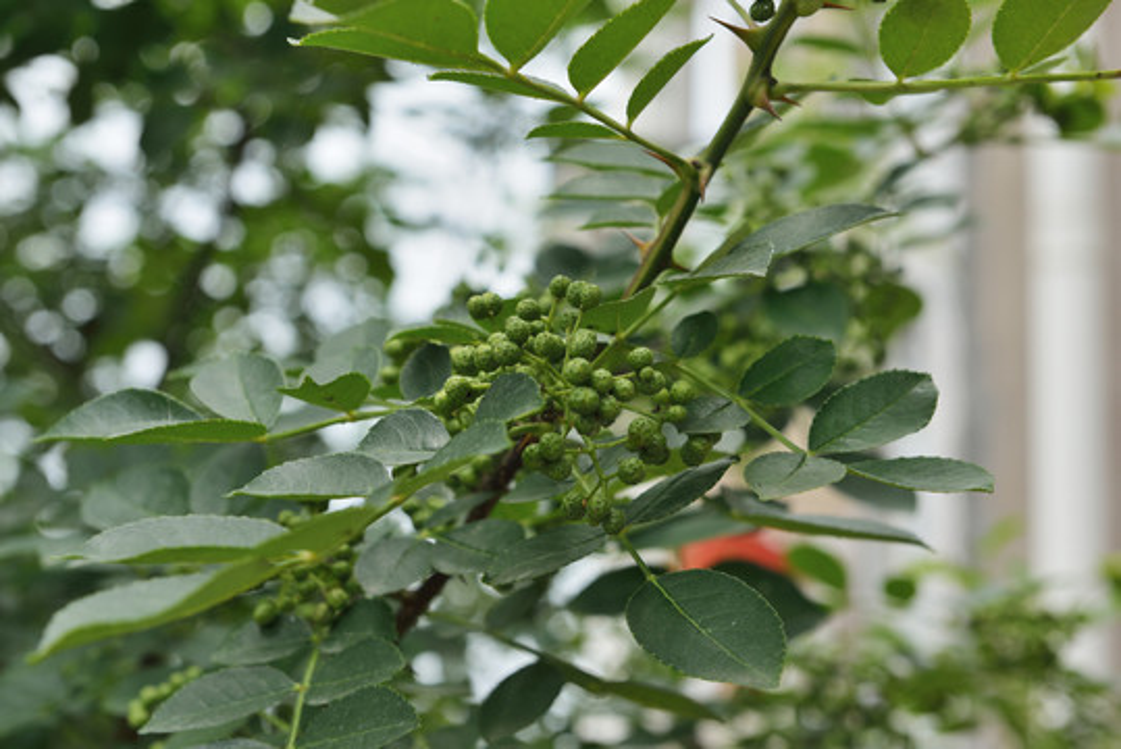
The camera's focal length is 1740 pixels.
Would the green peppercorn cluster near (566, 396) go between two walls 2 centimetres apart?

nope

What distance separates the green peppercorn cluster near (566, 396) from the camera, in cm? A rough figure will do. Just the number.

34

